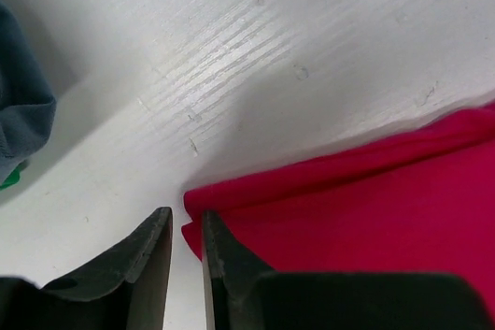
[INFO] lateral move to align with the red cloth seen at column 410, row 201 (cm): 9 right
